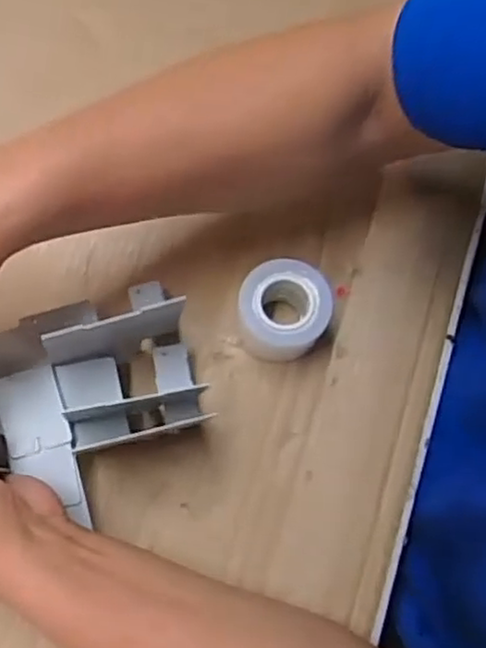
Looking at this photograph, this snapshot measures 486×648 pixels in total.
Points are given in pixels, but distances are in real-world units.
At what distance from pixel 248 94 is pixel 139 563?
24.6 centimetres

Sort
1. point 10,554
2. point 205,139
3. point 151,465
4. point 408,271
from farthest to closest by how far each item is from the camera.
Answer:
point 408,271 > point 151,465 > point 205,139 > point 10,554

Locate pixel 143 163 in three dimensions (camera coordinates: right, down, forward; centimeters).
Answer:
(-5.1, -7.8, 34.7)

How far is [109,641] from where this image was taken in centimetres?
32.5

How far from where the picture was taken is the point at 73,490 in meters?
0.404

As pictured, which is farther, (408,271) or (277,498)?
(408,271)

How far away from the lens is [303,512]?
445 millimetres

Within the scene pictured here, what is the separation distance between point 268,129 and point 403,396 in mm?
196

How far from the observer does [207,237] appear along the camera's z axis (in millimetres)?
485

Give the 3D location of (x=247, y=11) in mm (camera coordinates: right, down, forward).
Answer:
(-1, -249, 588)

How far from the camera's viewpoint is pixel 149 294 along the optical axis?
44.8cm

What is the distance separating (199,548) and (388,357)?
0.174 m

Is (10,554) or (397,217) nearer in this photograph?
(10,554)

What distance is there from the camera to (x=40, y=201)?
1.058ft

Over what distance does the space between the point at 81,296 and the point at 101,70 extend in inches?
7.61

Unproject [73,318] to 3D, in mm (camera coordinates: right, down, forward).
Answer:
(-110, -3, 437)

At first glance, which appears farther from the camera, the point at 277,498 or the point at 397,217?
the point at 397,217

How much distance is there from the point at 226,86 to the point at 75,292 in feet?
0.590

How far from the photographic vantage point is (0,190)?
12.45 inches

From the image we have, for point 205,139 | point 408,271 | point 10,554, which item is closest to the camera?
point 10,554

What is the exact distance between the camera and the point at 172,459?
446 mm

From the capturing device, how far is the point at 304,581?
43.1cm

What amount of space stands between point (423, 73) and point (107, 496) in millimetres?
294
